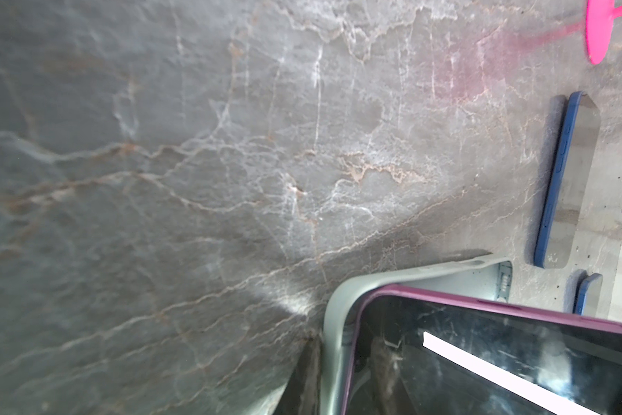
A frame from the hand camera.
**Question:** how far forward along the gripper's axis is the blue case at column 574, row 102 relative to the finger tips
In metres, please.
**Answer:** About 0.16 metres.

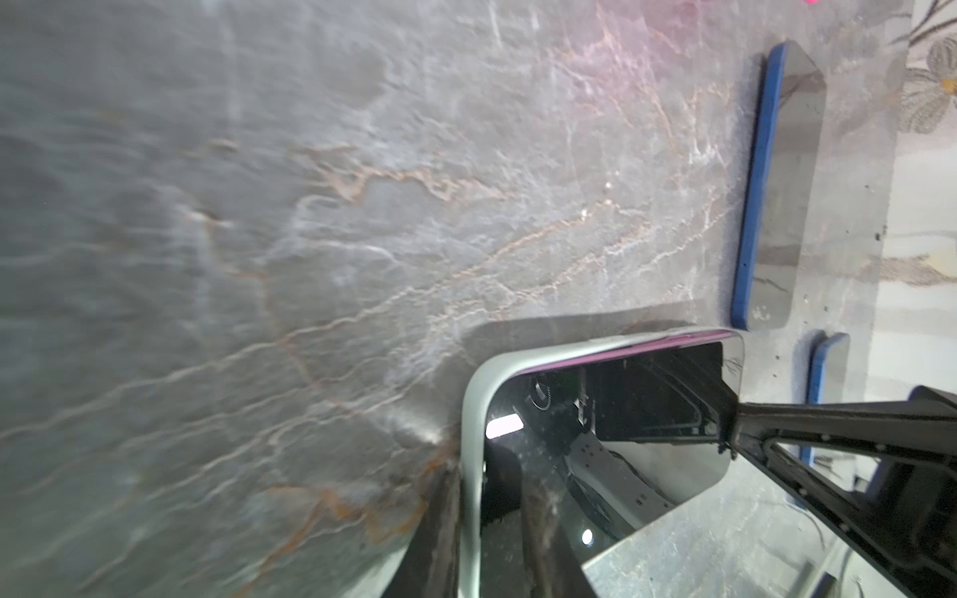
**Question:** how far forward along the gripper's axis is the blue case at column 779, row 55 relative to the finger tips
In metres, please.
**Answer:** About 0.14 metres.

